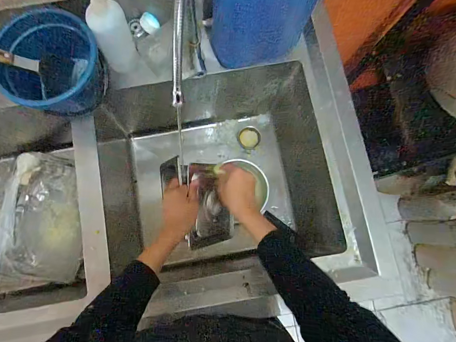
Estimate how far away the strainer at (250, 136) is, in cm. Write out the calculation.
Edge pixels: (249, 126), (249, 150)
True span ≈ 7.8 cm
Apparent span = 150 - 126 = 24 px
Focal length ≈ 270 px
Distance = focal length × true span / apparent span = 270 × 7.8 / 24 = 87.8 cm
